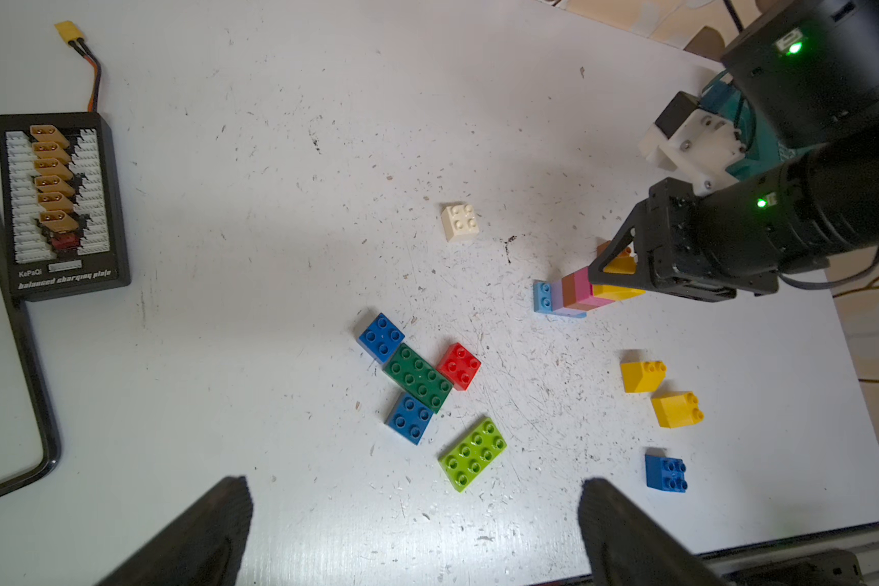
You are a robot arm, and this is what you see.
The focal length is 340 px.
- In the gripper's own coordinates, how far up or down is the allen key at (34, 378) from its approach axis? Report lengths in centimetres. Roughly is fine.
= down: 7
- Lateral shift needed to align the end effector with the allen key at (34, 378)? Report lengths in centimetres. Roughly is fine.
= left: 28
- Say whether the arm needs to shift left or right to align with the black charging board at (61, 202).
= left
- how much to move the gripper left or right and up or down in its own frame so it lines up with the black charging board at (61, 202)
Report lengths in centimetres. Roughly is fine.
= left: 27, then up: 3
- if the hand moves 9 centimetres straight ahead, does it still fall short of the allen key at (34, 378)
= Yes.
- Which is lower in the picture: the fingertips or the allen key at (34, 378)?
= The fingertips.
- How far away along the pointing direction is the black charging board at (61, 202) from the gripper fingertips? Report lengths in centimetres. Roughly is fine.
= 21
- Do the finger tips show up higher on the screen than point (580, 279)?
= No.
